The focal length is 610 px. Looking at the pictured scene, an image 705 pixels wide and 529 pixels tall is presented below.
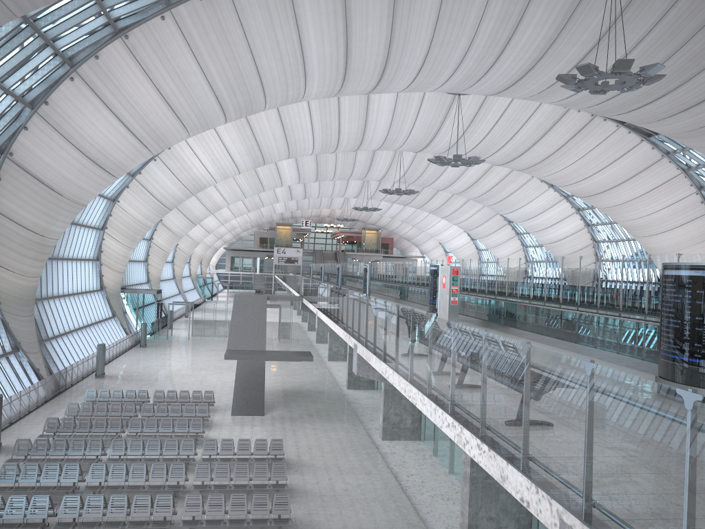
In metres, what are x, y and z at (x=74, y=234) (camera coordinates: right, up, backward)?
(-17.54, 1.89, -38.56)

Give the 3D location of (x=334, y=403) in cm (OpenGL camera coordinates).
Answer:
(-88, -676, -2962)

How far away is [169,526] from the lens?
14.3 m

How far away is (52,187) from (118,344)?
17.4 meters

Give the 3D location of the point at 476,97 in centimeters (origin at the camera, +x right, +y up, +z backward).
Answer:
(884, 1195, -4370)

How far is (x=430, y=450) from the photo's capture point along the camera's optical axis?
75.0 ft

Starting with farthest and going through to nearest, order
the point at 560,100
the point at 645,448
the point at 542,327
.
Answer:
the point at 560,100
the point at 542,327
the point at 645,448

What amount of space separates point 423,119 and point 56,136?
27.5 metres

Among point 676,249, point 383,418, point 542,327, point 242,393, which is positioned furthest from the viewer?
point 676,249

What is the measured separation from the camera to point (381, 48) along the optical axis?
28.1 m

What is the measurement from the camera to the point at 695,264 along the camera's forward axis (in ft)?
26.4

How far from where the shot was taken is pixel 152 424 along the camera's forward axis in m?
22.0

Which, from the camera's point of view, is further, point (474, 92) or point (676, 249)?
point (676, 249)

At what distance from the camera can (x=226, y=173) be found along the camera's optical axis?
47660 mm

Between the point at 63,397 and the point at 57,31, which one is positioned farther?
the point at 63,397

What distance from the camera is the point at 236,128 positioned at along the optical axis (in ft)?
141

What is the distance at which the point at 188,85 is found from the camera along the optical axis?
26659 millimetres

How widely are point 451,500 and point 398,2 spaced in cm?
1953

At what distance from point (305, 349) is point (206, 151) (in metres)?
17.1

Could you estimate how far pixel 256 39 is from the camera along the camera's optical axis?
25762mm

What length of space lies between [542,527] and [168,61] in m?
21.8

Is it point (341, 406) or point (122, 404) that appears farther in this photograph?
point (341, 406)

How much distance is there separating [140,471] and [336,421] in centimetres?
1043
